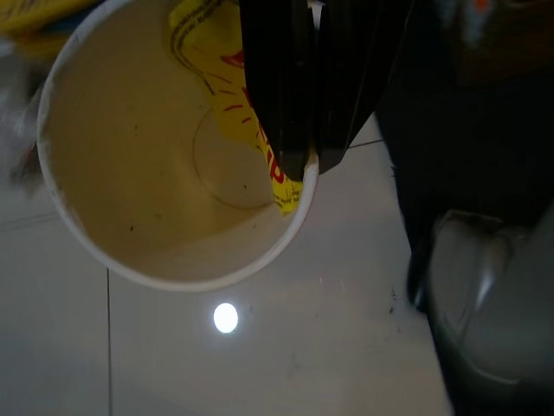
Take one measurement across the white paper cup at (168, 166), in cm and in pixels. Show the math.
Physical span ≈ 7.3 cm
Endpoints: (62, 51), (262, 267)
Apparent span = √((262 − 62)² + (267 − 51)²) = 294 px
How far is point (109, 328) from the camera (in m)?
0.622
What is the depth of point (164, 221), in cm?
13.8
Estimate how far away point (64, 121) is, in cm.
9.4
